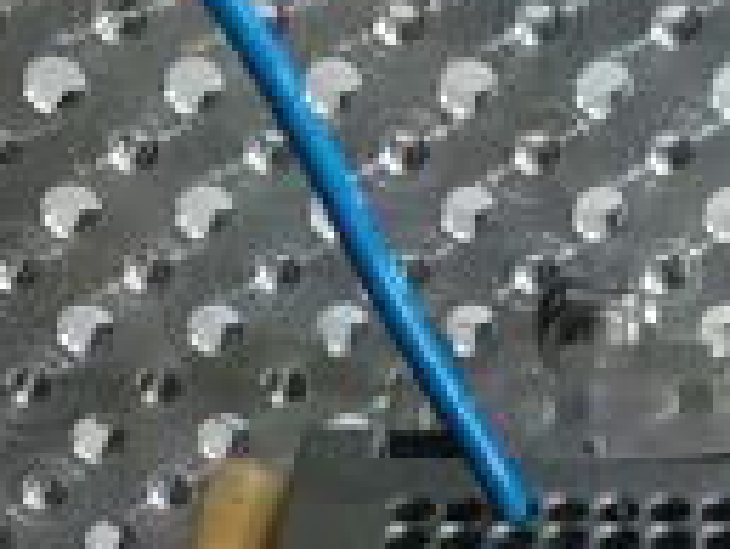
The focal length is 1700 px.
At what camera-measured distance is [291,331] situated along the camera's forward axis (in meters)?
0.271

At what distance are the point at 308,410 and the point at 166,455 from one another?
0.080ft

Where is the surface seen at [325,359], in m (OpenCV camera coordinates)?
(-0.006, 0.014, 0.273)

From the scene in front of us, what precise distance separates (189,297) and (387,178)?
0.122ft

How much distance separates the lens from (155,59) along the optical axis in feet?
0.827

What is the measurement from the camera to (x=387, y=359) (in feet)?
0.891

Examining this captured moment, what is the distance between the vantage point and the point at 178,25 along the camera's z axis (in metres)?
0.249

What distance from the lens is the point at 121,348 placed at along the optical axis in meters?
0.274

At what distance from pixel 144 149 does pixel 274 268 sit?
2.7 centimetres

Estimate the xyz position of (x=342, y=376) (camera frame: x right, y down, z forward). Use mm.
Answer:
(-4, 16, 275)

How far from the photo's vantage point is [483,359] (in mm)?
270

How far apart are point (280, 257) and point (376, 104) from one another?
31 millimetres

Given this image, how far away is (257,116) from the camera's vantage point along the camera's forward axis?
0.836ft

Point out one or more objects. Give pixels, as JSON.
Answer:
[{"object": "thin blue cable", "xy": [251, 65]}]

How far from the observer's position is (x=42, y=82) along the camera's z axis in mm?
256
